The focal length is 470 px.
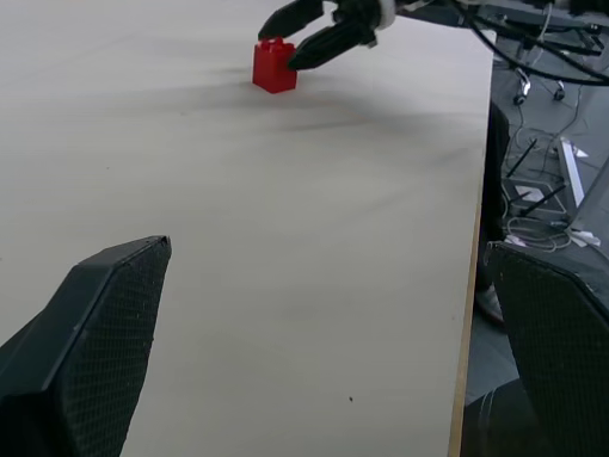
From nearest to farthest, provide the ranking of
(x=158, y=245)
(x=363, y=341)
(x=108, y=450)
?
(x=108, y=450) < (x=158, y=245) < (x=363, y=341)

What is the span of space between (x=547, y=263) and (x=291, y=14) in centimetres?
41.6

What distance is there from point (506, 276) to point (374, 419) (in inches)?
4.31

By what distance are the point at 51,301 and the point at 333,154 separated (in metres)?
0.29

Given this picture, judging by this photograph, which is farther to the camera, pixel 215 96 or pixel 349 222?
pixel 215 96

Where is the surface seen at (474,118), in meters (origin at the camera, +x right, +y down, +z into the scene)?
(0.152, -0.098, 0.422)

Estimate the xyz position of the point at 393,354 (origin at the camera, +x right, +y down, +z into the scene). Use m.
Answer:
(0.039, 0.056, 0.208)

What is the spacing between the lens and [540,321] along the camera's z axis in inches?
3.21

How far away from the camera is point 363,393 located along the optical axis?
191 millimetres

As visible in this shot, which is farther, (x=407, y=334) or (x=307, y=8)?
(x=307, y=8)

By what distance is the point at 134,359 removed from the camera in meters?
0.08

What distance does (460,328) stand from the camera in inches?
8.86

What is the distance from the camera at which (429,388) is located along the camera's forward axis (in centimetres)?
19.6

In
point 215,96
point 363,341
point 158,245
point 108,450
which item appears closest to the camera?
point 108,450

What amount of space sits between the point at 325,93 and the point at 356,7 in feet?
0.25

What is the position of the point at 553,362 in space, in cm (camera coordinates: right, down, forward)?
(4.1, 2.2, 7.8)

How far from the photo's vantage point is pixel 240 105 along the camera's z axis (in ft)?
1.30

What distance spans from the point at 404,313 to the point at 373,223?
72mm

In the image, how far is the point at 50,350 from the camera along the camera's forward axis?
60 millimetres

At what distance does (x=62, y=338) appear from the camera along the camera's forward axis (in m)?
0.06

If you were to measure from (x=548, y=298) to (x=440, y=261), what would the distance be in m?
0.19

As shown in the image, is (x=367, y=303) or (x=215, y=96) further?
(x=215, y=96)

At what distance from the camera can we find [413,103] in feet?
1.43
